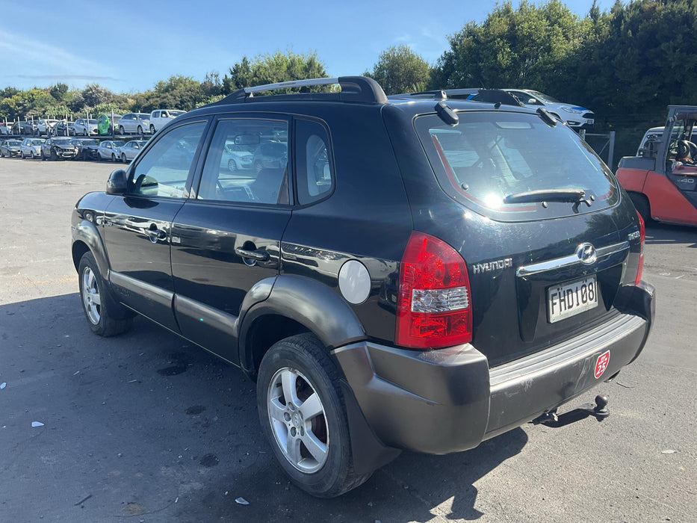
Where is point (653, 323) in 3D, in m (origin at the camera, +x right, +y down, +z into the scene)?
(1.69, 0.34, 3.09)

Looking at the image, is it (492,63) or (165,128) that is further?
(492,63)

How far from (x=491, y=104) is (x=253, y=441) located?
2.38 meters

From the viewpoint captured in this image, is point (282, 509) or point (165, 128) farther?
point (165, 128)

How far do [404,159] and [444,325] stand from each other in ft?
2.44

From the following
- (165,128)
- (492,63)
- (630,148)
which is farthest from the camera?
(492,63)

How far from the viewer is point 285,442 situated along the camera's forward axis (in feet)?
9.43

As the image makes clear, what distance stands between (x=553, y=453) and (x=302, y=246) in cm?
182

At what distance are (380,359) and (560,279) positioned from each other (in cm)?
93

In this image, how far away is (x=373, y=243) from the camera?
7.67 ft

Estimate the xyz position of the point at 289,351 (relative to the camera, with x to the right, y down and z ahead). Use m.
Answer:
(-0.28, 0.43, 2.66)

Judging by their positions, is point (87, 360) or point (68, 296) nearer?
point (87, 360)

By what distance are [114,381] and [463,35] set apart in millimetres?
32261

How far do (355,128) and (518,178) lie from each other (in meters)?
0.82

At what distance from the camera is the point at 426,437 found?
7.37 feet

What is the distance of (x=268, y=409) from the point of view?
293 cm

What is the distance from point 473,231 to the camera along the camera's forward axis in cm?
230

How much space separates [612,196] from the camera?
10.0 ft

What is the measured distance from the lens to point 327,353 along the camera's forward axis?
100 inches

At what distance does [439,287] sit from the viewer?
2.21m

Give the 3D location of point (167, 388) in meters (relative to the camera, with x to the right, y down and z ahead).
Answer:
(-1.29, 0.91, 3.98)

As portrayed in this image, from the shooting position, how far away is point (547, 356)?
2529mm

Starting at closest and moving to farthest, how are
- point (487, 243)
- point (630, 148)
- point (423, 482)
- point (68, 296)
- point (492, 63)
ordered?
point (487, 243)
point (423, 482)
point (68, 296)
point (630, 148)
point (492, 63)
